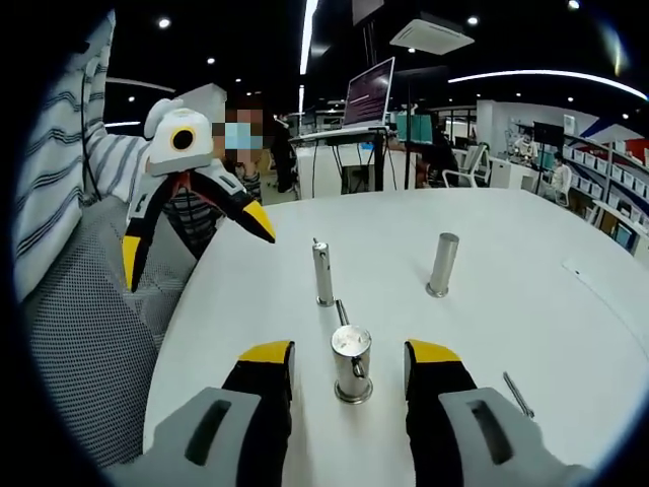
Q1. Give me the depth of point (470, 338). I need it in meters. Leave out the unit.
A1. 0.151

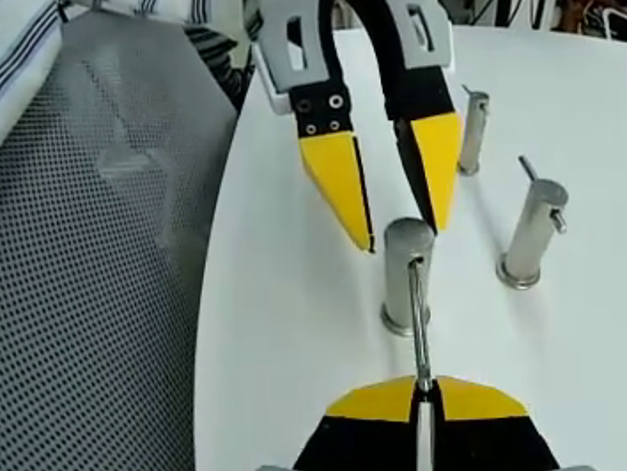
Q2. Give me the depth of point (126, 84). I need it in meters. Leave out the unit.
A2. 0.250

